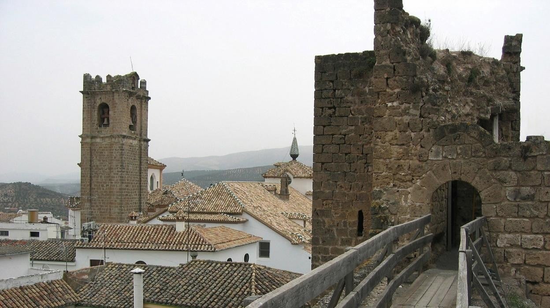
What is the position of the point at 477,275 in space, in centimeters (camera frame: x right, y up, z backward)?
(206, -123, -588)

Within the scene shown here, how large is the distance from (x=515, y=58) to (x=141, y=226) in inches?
924

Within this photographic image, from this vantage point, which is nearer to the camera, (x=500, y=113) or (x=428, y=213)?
(x=428, y=213)

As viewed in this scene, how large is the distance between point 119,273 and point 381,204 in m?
16.2

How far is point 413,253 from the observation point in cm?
738

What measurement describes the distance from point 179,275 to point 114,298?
2341 millimetres

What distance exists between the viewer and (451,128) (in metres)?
7.57

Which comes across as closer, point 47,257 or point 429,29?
point 429,29

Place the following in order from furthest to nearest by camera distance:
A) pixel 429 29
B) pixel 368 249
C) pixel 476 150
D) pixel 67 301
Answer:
pixel 67 301 → pixel 429 29 → pixel 476 150 → pixel 368 249

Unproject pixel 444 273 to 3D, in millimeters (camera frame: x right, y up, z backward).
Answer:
(2066, -1455, -7027)

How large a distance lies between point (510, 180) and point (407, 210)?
1395 millimetres

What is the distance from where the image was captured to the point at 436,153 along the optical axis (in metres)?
7.68

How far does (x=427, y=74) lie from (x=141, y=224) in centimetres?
2511

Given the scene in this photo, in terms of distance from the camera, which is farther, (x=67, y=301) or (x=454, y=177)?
(x=67, y=301)

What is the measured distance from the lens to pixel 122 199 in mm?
39375

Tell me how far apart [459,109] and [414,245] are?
9.60ft

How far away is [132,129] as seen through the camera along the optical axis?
4169 cm

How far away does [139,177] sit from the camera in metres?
41.6

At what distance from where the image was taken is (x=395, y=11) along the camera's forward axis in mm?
8281

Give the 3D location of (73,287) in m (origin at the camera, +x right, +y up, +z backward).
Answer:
(-7.44, -4.90, -21.33)

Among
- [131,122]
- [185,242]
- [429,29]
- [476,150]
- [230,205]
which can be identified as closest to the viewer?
[476,150]

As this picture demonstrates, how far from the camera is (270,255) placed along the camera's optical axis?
106 feet

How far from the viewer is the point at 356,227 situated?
946 cm
